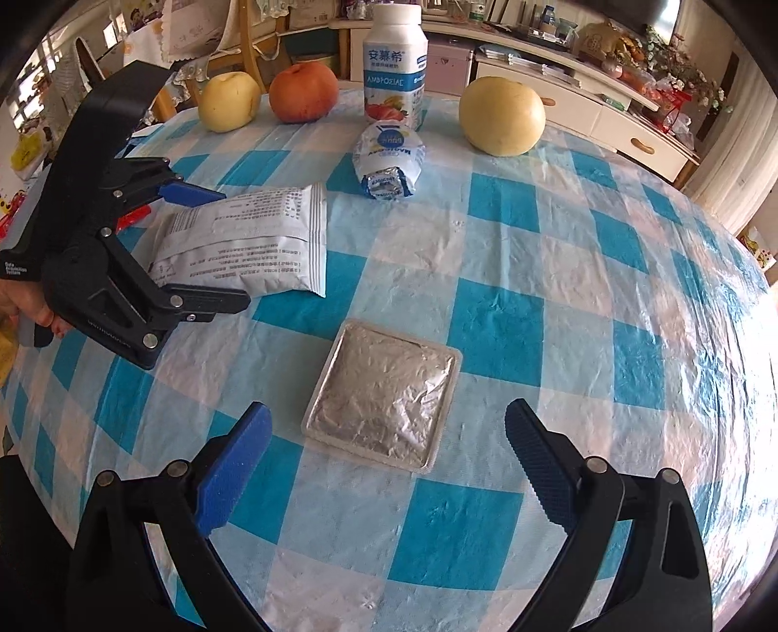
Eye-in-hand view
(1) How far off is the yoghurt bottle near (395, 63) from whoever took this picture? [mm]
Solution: About 176 mm
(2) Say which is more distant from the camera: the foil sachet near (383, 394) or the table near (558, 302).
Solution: The table
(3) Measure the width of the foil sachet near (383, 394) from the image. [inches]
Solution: About 2.5 in
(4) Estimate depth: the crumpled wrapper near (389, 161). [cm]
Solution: About 19.1 cm
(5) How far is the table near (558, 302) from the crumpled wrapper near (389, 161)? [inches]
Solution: About 5.9 in
